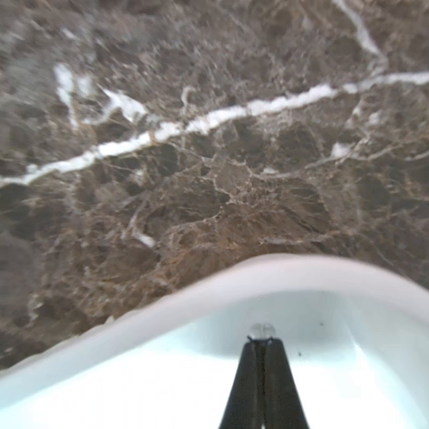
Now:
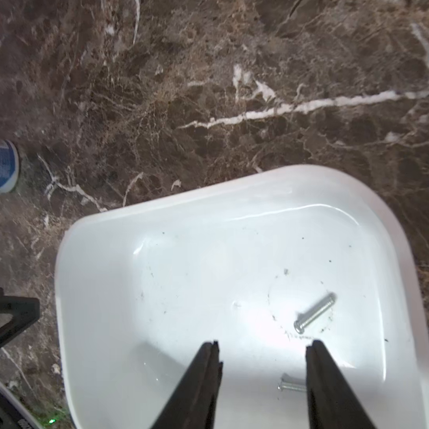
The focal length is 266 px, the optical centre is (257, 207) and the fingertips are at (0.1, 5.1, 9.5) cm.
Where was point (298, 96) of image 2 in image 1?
[187, 108]
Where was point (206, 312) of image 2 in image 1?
out of view
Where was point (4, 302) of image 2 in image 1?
out of view
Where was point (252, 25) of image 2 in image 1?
out of view
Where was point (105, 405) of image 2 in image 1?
out of view
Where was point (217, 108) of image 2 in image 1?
[38, 146]
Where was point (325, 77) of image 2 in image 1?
[223, 74]
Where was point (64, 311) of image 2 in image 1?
out of view
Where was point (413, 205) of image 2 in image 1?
[388, 238]
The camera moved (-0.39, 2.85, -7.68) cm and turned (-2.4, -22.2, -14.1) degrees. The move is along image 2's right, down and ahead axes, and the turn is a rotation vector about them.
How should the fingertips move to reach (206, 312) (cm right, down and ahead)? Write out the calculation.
Match in image 1: out of view, so can't triangulate
Depth ≈ 22.5 cm
Right of the camera ≈ -4.3 cm
Down from the camera ≈ 8.3 cm
From the fingertips = (right, down, depth) - fingertips = (-4.3, 8.3, 22.5) - (0.1, 5.1, 9.5) = (-4.4, 3.2, 13.0) cm
Between the fingers? no
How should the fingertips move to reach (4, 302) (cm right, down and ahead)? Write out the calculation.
Match in image 1: out of view, so can't triangulate
Depth ≈ 16.8 cm
Right of the camera ≈ -16.0 cm
Down from the camera ≈ 5.6 cm
From the fingertips = (right, down, depth) - fingertips = (-16.0, 5.6, 16.8) - (0.1, 5.1, 9.5) = (-16.1, 0.5, 7.3) cm
Between the fingers? no
